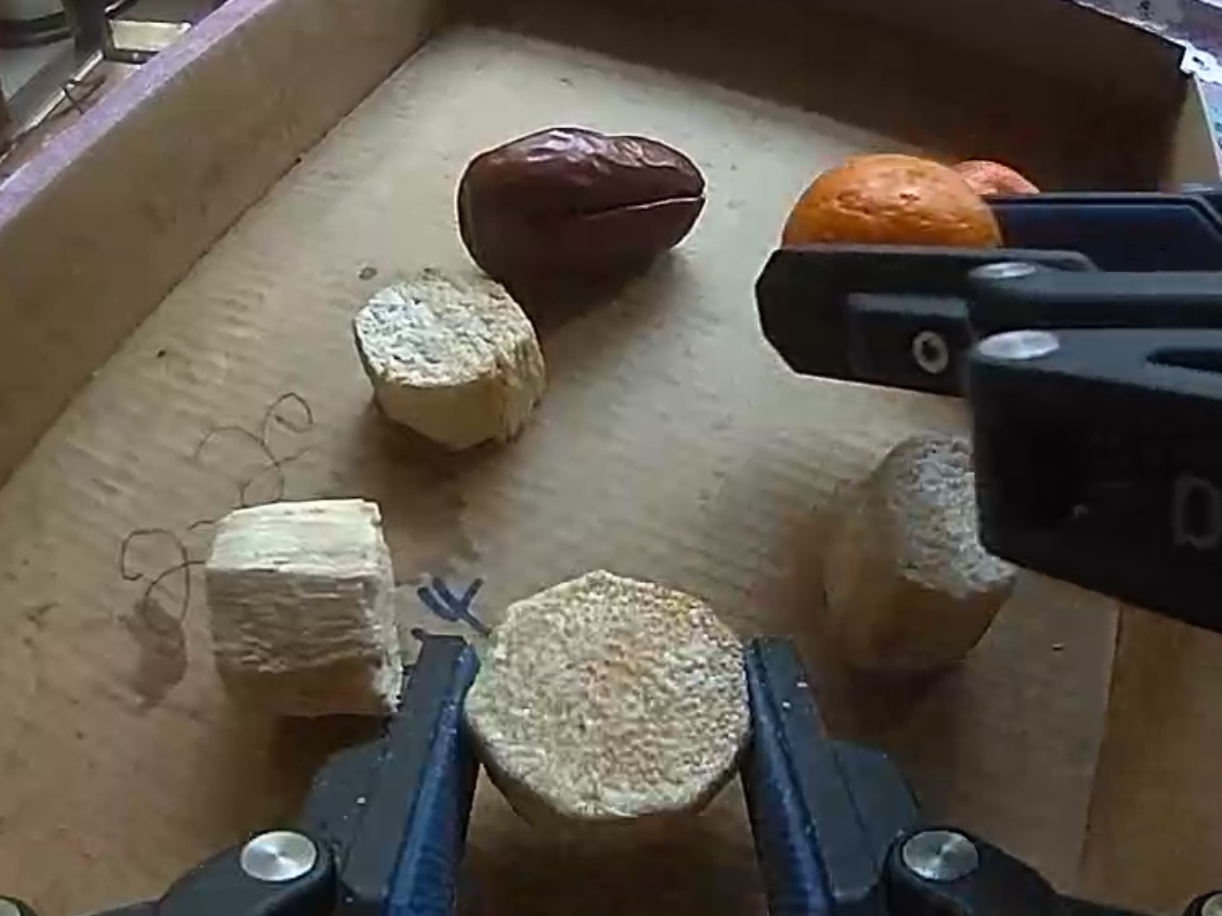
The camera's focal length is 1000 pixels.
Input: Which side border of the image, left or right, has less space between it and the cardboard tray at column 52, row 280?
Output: left
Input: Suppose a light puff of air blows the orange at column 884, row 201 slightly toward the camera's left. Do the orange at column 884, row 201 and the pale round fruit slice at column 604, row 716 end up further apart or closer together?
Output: closer together
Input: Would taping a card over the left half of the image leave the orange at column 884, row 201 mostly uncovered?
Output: yes
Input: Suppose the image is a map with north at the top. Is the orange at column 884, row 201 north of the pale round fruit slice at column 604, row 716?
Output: yes
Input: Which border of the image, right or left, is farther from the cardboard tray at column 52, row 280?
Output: right
